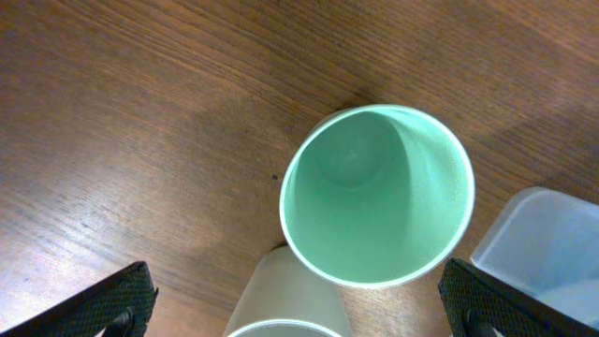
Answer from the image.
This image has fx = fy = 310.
How far must the jaws travel forward to reach the level of the cup at (377, 202) (m)?
~0.08m
Estimate how far the cup at (377, 202) sits to the left or right of the gripper tips. I need it in m.
0.05m right
